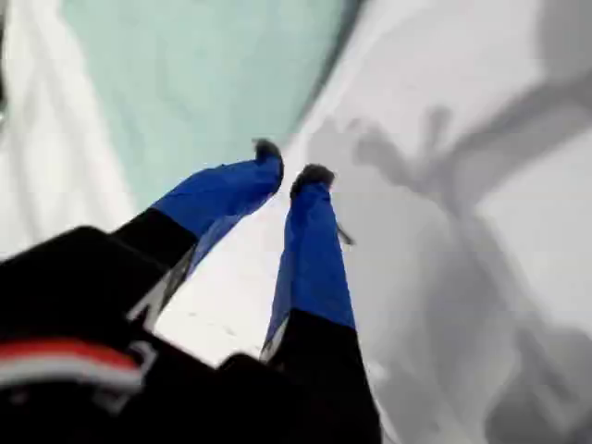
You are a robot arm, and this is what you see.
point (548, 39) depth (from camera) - 8 centimetres
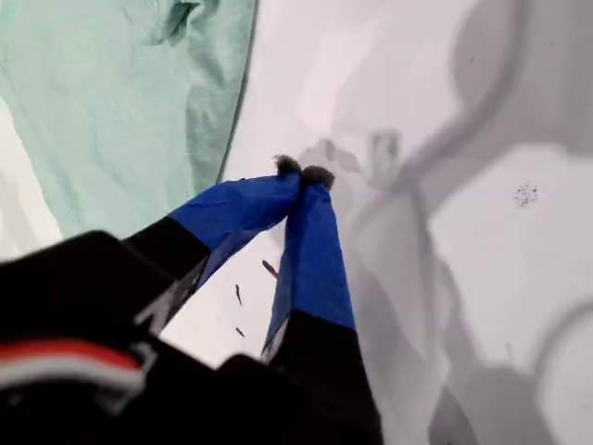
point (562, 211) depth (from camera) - 10 centimetres
